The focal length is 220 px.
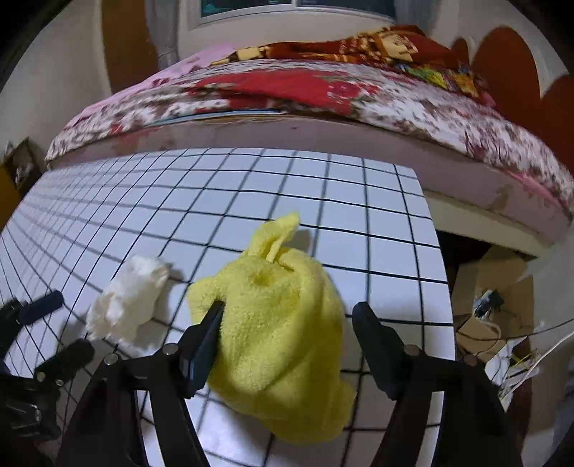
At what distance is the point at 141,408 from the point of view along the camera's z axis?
0.316 ft

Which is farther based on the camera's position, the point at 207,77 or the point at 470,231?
the point at 470,231

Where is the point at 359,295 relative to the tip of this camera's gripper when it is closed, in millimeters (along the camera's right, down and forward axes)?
(50, -2, 22)

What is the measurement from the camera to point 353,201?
0.213 m

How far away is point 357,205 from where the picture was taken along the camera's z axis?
209 millimetres

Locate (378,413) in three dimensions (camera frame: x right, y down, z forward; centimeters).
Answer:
(5.5, 10.1, 9.9)

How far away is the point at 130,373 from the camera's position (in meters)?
0.055

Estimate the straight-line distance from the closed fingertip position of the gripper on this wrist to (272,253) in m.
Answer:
0.035

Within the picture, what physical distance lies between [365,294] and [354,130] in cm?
25.9

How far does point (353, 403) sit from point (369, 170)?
0.247m

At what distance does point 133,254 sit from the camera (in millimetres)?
180

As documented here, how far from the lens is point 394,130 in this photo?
273 mm

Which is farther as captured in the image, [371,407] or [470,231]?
[470,231]

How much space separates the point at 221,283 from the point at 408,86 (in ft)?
1.905

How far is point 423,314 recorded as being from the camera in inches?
5.39

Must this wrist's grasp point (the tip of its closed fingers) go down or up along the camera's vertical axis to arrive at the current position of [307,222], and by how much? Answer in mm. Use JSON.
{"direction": "up", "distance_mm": 59}

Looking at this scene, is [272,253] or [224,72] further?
[224,72]

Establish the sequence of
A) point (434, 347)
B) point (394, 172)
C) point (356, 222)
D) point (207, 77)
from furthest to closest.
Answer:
point (207, 77) → point (394, 172) → point (356, 222) → point (434, 347)

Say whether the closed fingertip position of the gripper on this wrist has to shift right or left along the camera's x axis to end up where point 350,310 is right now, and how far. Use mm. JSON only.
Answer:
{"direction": "right", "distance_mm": 41}

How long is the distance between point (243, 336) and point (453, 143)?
1.283 feet

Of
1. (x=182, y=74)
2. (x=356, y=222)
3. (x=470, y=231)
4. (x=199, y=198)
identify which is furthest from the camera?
(x=182, y=74)

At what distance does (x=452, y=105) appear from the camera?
0.287 m

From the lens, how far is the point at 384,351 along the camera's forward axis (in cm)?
7.2

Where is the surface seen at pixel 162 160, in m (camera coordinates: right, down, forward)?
(-0.204, -0.141, 0.292)

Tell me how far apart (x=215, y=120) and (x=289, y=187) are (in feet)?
0.712

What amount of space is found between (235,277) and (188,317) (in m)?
0.070

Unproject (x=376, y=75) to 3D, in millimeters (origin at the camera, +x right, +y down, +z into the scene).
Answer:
(229, -448, 412)
